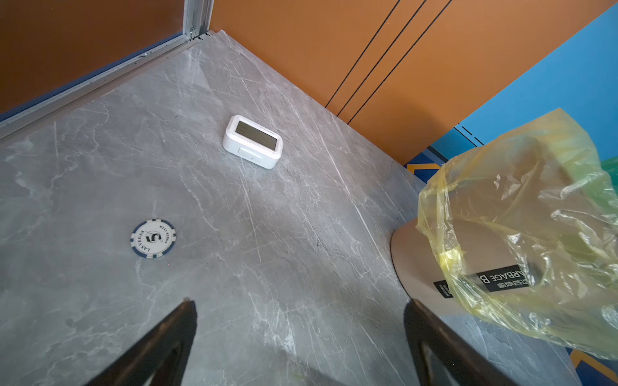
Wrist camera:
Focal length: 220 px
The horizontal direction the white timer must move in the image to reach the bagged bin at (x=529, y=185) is right.
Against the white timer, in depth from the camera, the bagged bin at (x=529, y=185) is closer.
